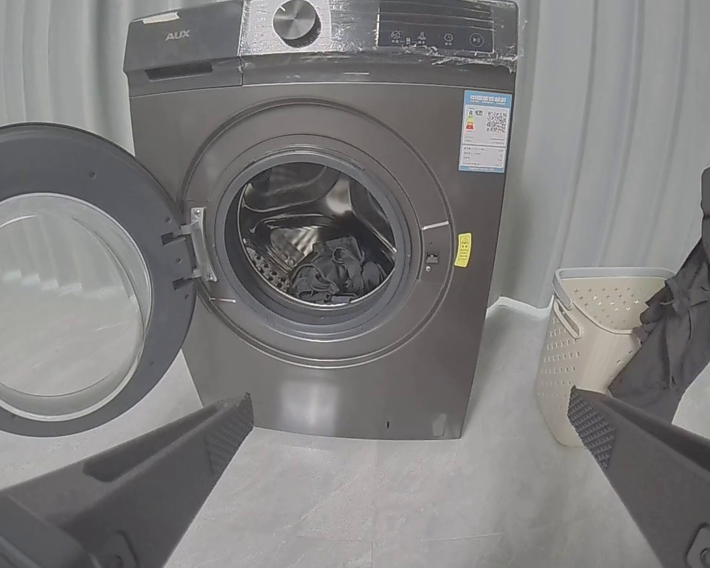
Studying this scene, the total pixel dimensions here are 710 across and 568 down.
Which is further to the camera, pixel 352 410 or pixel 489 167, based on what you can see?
pixel 352 410

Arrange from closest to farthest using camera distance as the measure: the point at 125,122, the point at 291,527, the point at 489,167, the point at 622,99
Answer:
the point at 489,167, the point at 291,527, the point at 622,99, the point at 125,122

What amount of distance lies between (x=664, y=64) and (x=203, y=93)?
133.3cm

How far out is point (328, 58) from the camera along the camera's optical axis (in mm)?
380

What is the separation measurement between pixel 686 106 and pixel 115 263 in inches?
65.37

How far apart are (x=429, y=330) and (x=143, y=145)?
22.55 inches

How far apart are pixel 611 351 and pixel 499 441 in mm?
344

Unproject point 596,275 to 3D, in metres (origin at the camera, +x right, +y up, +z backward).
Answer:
(0.586, 0.003, -0.697)

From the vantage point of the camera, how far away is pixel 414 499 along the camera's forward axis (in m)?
0.625

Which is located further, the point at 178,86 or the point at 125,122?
the point at 125,122

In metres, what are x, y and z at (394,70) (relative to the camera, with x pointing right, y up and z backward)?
(0.045, 0.275, -0.378)

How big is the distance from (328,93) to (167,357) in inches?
19.63

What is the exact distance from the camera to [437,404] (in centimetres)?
66.6

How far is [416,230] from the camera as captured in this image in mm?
499

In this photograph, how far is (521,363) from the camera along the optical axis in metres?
0.938

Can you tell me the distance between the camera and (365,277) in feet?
2.222

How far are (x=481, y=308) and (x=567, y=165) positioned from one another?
70.3 cm

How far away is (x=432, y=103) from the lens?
39.4 cm

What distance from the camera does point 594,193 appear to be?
0.932 meters

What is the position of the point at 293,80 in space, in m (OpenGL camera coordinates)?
(-0.092, 0.270, -0.404)

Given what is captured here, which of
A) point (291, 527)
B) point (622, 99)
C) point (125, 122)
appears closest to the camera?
point (291, 527)

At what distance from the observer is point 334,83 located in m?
0.399

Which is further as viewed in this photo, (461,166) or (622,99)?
(622,99)
